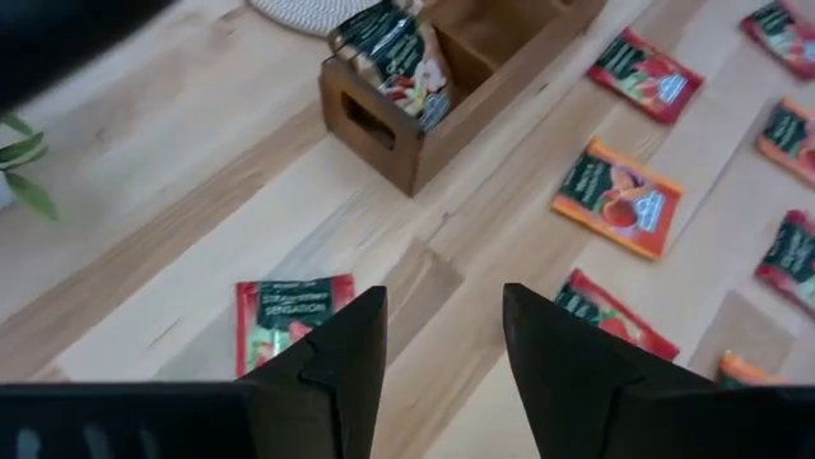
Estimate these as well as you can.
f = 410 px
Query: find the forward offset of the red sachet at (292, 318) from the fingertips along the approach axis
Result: 9.9 cm
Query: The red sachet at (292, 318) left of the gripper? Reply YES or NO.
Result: YES
